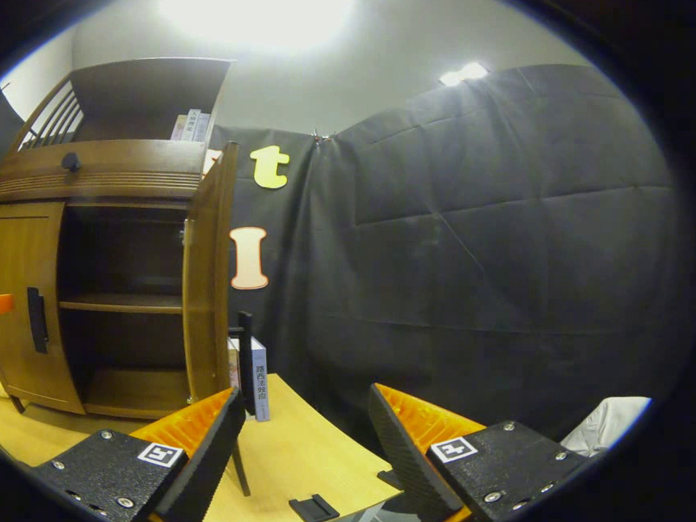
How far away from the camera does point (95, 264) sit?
477 millimetres

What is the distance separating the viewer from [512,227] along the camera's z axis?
21.10 inches

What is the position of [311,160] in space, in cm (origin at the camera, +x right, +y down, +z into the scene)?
(-18.1, -63.0, 132.0)

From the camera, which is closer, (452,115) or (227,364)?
(227,364)

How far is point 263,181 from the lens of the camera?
1172 millimetres

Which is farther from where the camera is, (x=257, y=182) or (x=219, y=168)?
(x=257, y=182)

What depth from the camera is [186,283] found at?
0.38 metres

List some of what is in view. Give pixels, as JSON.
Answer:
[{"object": "handle", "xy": [37, 320]}]

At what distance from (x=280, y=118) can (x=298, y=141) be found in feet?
0.76

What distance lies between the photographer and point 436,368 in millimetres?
612

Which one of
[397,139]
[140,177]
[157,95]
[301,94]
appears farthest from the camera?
[301,94]

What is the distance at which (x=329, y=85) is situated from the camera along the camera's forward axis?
153.3 cm

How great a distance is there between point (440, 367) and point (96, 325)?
1.02 m

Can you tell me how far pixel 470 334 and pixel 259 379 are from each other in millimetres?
537

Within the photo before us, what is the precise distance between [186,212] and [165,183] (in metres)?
0.08

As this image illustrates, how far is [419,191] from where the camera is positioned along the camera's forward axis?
0.76m

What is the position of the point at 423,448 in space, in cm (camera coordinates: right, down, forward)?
(3.5, 8.3, 7.5)

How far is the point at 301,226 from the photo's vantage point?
1.20 metres
